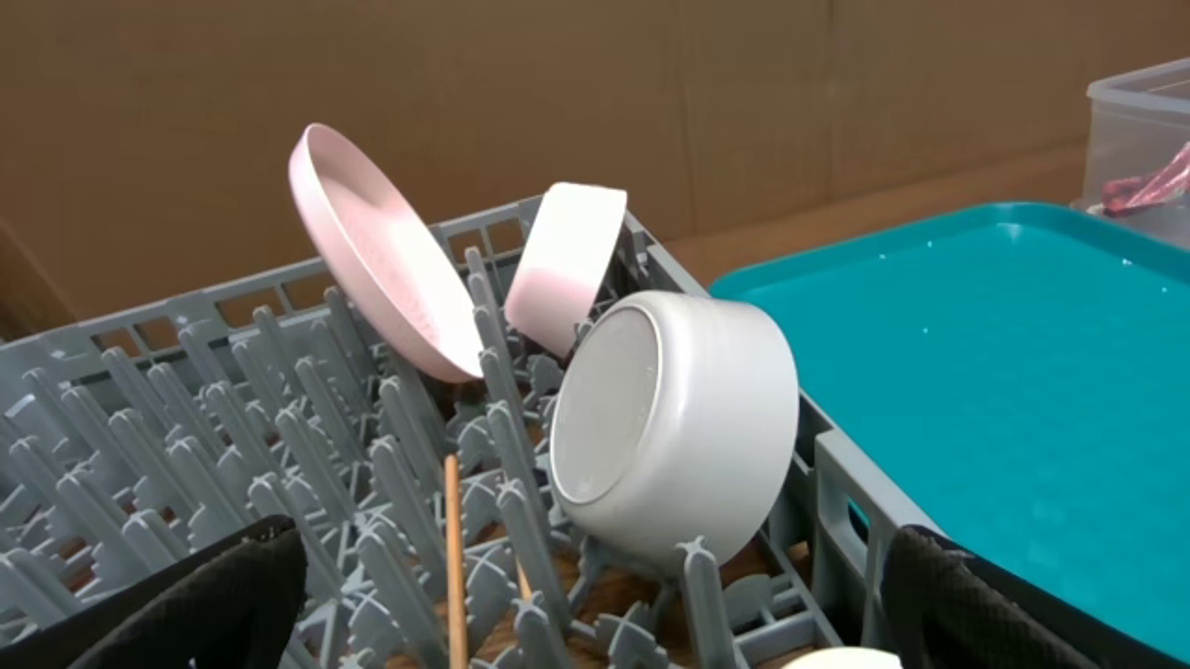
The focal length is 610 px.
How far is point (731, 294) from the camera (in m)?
0.484
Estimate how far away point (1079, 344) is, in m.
0.352
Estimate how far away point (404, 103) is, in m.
0.516
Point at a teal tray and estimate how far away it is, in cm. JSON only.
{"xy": [986, 324], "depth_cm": 38.5}
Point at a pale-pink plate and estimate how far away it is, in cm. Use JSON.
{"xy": [391, 266], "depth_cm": 40.5}
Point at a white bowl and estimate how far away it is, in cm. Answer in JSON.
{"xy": [675, 415], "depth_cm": 19.8}
